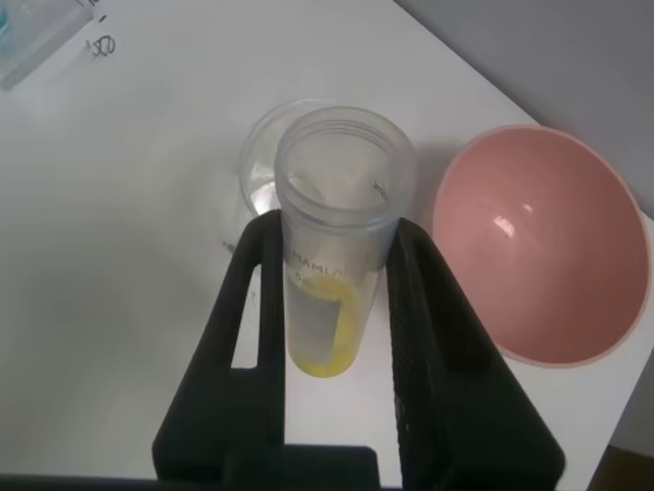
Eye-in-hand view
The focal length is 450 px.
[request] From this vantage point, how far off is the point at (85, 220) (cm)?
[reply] 27.7 centimetres.
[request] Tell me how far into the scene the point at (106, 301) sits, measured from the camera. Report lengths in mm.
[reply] Looks like 270 millimetres.
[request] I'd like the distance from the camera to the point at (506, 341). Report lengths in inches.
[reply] Looks like 11.7 inches.
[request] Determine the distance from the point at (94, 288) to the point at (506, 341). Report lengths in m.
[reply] Estimated: 0.267 metres.
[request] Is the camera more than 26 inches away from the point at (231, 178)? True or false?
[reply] false
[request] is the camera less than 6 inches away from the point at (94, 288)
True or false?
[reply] false
